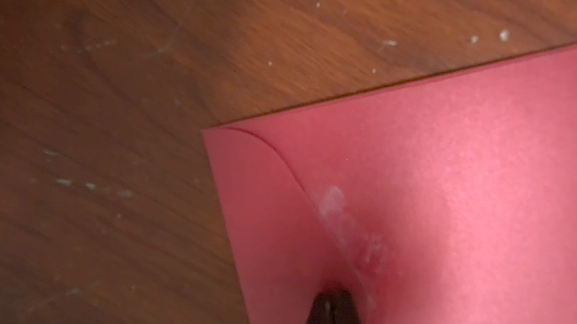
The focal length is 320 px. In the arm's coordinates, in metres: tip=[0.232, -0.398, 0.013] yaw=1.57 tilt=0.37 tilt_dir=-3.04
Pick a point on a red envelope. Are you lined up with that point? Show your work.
Red envelope: at (427, 193)
Where the gripper would land: (336, 302)
Gap right in the picture ≈ 0.026 m
Gap up in the picture ≈ 0.031 m
Picture right, in the arm's axes = (cos(yaw), sin(yaw)) = (cos(1.57), sin(1.57)) = (0.001, 1.000)
Picture up, in the arm's axes = (-sin(yaw), cos(yaw)) = (-1.000, 0.001)
Move = gap right × picture right + gap up × picture up = 0.026 × (0.001, 1.000) + 0.031 × (-1.000, 0.001) = (-0.031, 0.026) m
New position = tip + move = (0.232, -0.398) + (-0.031, 0.026) = (0.201, -0.372) m
Length of the move = √((-0.031)² + 0.026²) = 0.040 m
Lined up (within 0.02 m)? 0.040 ≥ 0.02, so no
